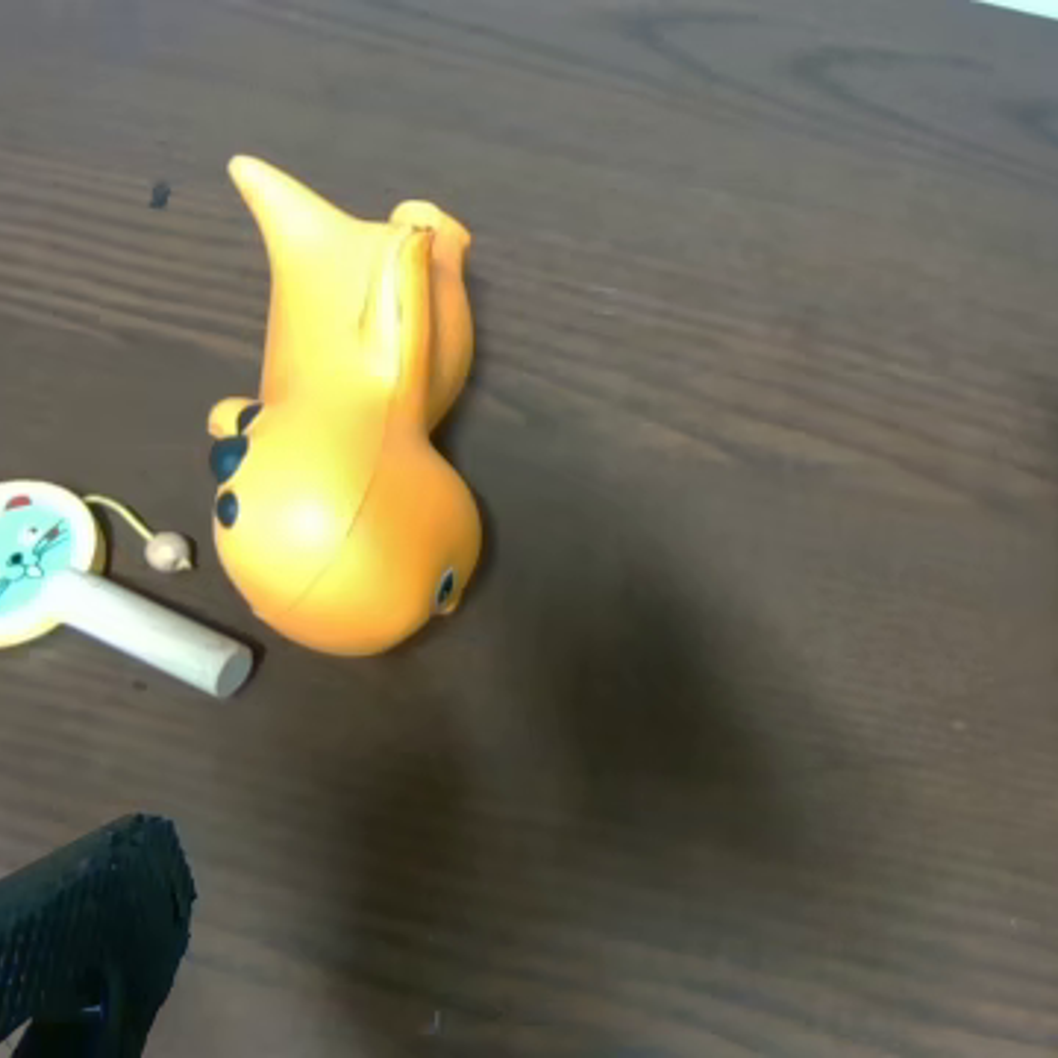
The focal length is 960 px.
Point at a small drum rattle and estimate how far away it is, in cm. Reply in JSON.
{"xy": [7, 556], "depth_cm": 26.3}
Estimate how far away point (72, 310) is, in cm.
32.0
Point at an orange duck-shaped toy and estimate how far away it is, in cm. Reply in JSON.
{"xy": [345, 515], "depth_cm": 22.5}
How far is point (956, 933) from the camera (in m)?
0.256
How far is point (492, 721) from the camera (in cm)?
26.7
